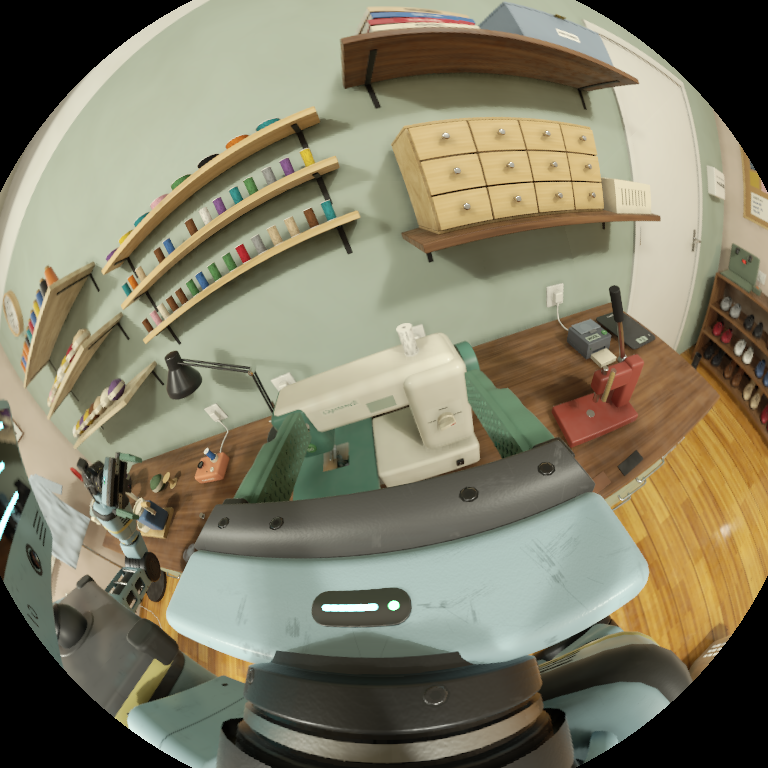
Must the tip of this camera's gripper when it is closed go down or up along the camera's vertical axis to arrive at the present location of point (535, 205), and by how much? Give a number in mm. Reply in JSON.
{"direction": "up", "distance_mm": 419}

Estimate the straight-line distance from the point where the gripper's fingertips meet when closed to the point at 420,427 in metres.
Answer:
0.357

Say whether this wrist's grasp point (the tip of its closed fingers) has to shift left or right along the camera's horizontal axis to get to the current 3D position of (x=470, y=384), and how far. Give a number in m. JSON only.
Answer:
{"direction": "right", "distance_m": 0.047}

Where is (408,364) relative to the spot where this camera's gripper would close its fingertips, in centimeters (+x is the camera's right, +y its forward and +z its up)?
(4.1, 27.8, 4.6)

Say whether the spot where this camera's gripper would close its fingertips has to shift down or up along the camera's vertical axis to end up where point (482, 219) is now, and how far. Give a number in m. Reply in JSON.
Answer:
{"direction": "up", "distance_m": 0.362}

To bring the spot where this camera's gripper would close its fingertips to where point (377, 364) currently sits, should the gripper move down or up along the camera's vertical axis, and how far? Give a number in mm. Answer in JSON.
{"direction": "up", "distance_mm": 48}

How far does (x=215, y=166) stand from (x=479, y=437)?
94.9 cm

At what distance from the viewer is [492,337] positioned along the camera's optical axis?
34.40 inches

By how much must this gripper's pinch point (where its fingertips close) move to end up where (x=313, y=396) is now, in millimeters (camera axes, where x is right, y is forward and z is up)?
(-126, 299, -9)

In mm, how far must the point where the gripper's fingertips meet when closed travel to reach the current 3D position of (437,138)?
526

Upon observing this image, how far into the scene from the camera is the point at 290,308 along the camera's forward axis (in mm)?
724

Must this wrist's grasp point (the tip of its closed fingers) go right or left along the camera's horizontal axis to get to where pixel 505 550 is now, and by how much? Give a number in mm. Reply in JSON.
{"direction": "right", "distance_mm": 23}

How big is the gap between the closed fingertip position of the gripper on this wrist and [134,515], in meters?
0.569

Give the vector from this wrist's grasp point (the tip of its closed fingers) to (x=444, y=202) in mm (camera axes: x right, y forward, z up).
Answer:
(121, 267, 376)

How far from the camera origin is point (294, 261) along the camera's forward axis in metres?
0.637

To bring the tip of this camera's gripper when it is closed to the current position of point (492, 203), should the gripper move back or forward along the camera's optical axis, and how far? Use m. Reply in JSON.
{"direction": "forward", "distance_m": 0.268}

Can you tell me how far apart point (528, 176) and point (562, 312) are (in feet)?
2.045

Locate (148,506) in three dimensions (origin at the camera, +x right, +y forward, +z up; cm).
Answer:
(-82.0, 56.0, -42.7)

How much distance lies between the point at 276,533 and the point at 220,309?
84.2 centimetres

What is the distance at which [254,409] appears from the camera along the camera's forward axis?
0.955 m
